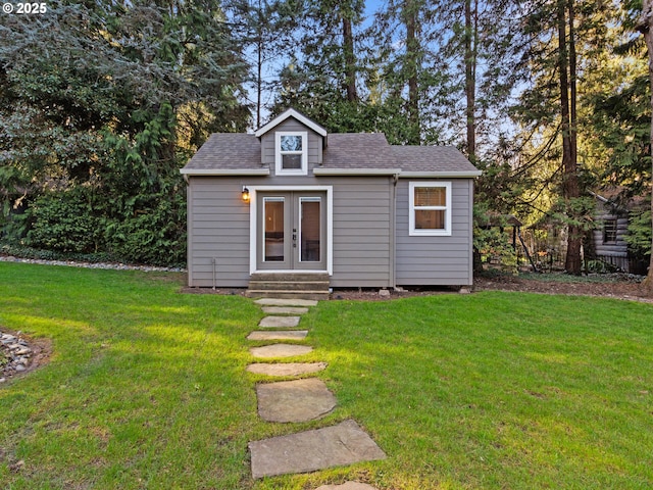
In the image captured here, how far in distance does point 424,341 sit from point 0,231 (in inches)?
552

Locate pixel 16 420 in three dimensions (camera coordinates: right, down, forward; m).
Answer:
(-2.16, 1.22, 2.44)

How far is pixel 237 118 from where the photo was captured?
1436 centimetres

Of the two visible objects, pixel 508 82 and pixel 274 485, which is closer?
pixel 274 485

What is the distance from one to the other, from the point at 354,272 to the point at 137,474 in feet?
20.3

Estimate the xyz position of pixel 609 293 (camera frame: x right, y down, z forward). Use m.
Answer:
(6.42, 1.10, 7.95)

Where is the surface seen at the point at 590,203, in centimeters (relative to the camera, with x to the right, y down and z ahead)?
(793, -124, 1055)

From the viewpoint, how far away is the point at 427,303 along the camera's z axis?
649 cm

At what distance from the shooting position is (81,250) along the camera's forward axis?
36.8ft

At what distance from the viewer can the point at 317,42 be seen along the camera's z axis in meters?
14.7

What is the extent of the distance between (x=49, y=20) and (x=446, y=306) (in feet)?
43.6

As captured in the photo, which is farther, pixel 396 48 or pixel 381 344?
pixel 396 48

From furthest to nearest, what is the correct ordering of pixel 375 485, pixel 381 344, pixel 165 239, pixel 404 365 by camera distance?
pixel 165 239 > pixel 381 344 > pixel 404 365 > pixel 375 485

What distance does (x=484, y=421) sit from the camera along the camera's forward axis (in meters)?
2.53

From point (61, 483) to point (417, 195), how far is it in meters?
7.70

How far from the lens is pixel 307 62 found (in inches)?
579

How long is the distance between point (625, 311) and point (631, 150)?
6.08 metres

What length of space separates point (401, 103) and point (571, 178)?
6.35 m

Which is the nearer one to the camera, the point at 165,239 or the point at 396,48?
the point at 165,239

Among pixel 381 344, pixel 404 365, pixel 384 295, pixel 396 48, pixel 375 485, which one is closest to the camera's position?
pixel 375 485

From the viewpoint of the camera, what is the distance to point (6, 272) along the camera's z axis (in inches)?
319

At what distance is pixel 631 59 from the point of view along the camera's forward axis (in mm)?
13336

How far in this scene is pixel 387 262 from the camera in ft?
25.7
